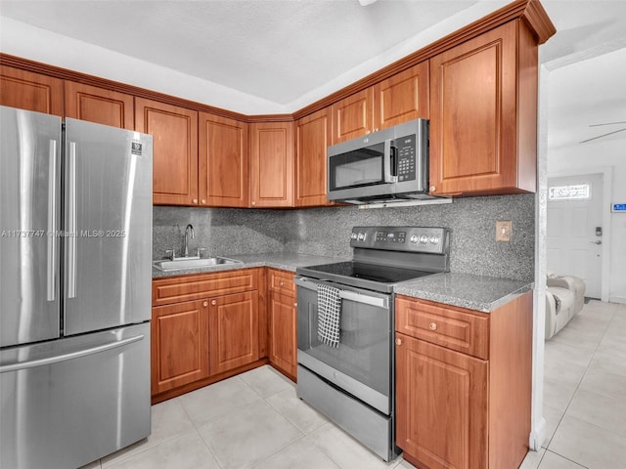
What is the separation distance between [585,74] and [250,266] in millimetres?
3472

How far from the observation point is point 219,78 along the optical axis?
287 cm

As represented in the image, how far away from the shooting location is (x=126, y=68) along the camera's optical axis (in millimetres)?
2475

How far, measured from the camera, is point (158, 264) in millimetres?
2562

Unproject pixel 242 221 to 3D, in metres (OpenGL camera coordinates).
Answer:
(-0.72, 0.13, -3.13)

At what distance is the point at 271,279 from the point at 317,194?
796mm

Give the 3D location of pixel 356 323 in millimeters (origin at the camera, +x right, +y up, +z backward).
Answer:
(242, -497, -1726)

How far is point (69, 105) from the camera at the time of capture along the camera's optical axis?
1976 millimetres

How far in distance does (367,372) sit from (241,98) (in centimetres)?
280

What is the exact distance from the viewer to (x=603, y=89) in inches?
122

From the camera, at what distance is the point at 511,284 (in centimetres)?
159

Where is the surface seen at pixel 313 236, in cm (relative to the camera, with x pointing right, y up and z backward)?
(0, -2, -314)

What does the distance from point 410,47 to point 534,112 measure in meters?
1.04

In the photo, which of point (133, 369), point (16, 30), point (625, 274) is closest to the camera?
point (133, 369)

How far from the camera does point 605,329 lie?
3539mm

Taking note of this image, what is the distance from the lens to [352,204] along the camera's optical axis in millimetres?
2564

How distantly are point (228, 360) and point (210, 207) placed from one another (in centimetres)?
134

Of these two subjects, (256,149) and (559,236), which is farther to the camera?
(559,236)

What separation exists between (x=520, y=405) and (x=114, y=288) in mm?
2170

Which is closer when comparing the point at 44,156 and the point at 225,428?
the point at 44,156

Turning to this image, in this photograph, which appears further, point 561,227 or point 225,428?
point 561,227

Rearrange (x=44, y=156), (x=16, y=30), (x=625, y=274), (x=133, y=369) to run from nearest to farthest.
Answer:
1. (x=44, y=156)
2. (x=133, y=369)
3. (x=16, y=30)
4. (x=625, y=274)

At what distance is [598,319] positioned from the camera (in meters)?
3.89
